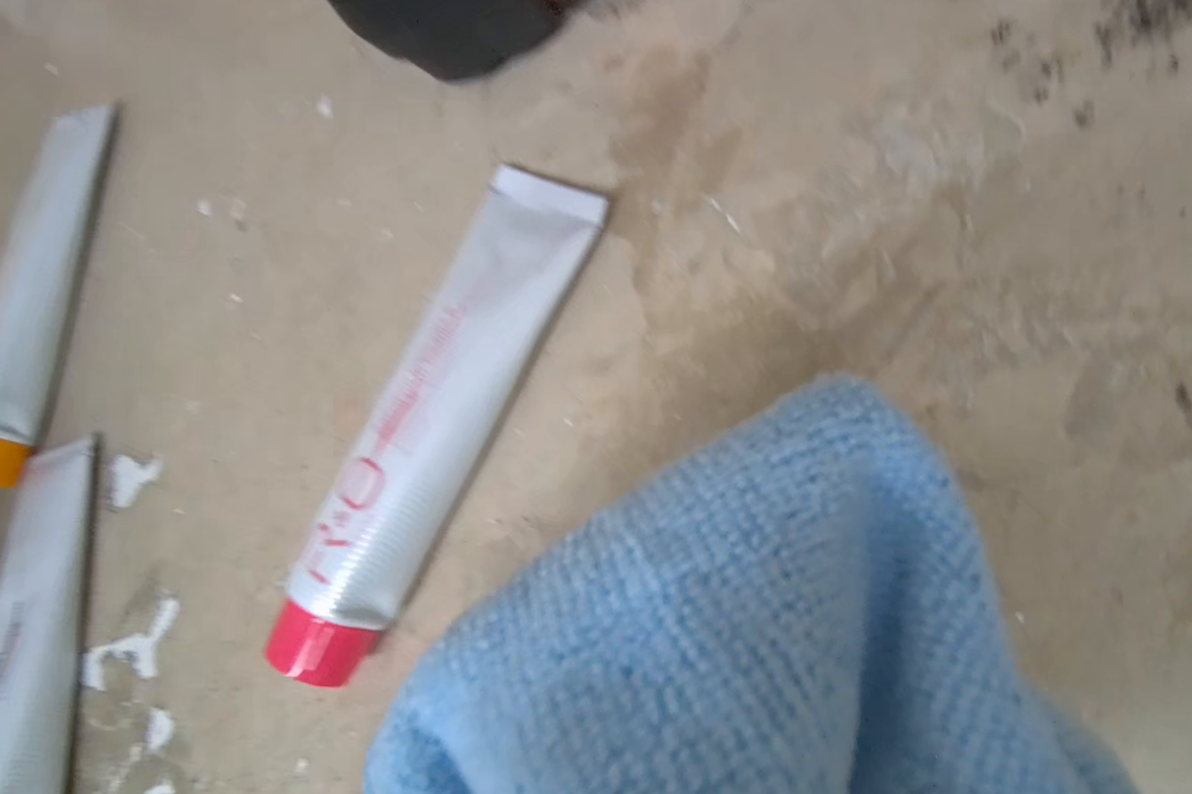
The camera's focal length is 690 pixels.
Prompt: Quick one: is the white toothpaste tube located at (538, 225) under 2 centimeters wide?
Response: no

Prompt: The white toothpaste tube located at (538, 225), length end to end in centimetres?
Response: I'd say 16.3 centimeters.

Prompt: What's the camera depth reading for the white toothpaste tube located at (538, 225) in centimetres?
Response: 21.8 centimeters or so.

